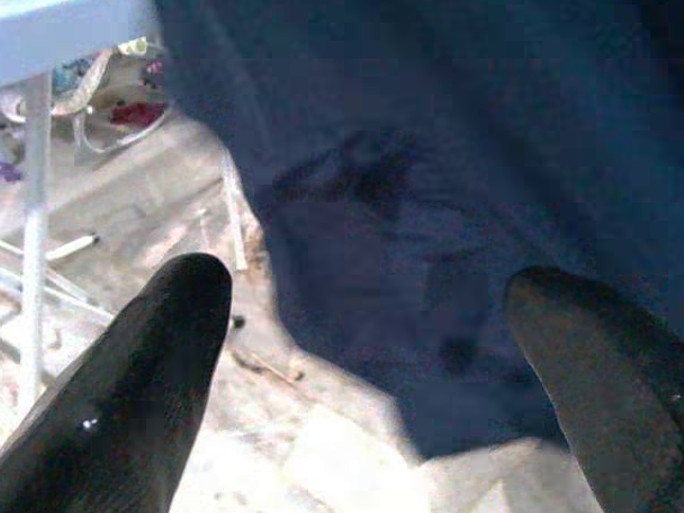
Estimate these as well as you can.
- Along the viewing direction, how far away is pixel (648, 326)?
a) 6.8 cm
b) 11.8 cm
- a)
- What's the camera depth reading for pixel (181, 304)?
a) 11.8 cm
b) 7.6 cm
- b)
- i need the depth for pixel (176, 236)
a) 234.7 cm
b) 116.9 cm
- b)
- Which has the lower depth value, pixel (189, 278) or pixel (133, 258)?
a) pixel (133, 258)
b) pixel (189, 278)
- b)
- what depth is pixel (606, 311) at
a) 7.4 cm
b) 3.8 cm
c) 14.2 cm
d) 27.2 cm
- a)
- How far is pixel (169, 357) from me, looking through this camera?
a) 12.2 cm
b) 6.8 cm
c) 39.4 cm
d) 21.9 cm
- b)
